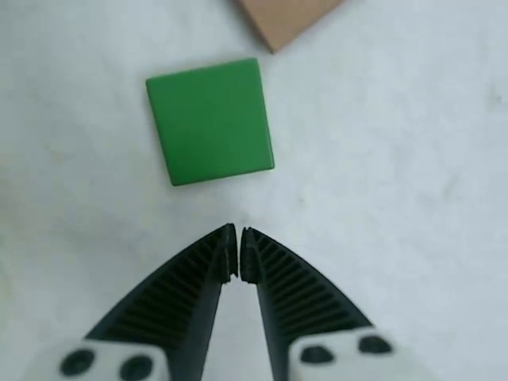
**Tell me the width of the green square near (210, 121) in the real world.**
Roughly 0.035m.

